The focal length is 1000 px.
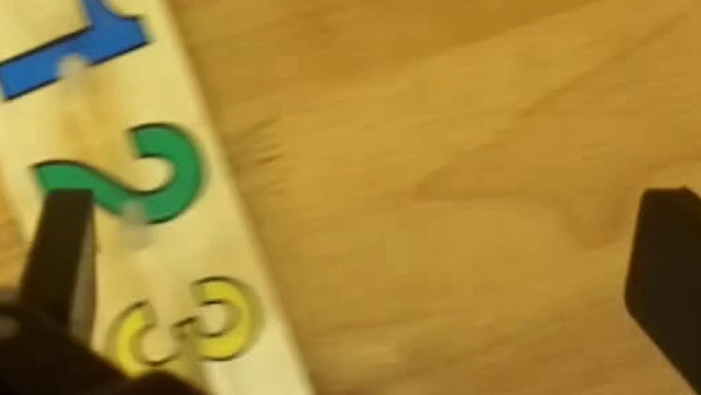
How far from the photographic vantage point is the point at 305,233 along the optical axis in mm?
276

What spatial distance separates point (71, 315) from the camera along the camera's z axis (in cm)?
12.2

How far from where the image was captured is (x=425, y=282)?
0.290m

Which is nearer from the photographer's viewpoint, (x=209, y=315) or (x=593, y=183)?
(x=209, y=315)

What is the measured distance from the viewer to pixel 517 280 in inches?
11.71

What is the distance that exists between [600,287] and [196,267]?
0.391ft

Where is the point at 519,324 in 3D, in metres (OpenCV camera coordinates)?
(0.047, 0.036, 0.302)

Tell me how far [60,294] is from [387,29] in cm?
16.2

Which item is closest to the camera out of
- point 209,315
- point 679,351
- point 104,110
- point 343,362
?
point 679,351

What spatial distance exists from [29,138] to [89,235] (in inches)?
4.50

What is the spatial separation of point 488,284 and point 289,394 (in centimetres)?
6.5

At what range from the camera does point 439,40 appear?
27.1 cm

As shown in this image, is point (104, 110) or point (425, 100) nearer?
point (104, 110)

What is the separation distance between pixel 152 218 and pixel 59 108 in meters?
0.037

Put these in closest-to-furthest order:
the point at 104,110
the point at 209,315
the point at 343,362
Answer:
the point at 104,110 → the point at 209,315 → the point at 343,362

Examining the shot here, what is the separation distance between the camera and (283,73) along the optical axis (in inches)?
10.31

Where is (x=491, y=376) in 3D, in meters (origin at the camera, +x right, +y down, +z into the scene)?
(0.039, 0.051, 0.304)

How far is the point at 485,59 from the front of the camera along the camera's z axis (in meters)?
0.276

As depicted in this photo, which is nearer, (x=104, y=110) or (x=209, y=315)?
(x=104, y=110)

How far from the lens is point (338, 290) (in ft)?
0.930

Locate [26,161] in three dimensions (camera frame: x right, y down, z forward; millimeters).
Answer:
(-81, -9, 242)

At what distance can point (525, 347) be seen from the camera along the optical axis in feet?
0.998

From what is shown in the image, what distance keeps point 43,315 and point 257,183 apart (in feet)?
0.507
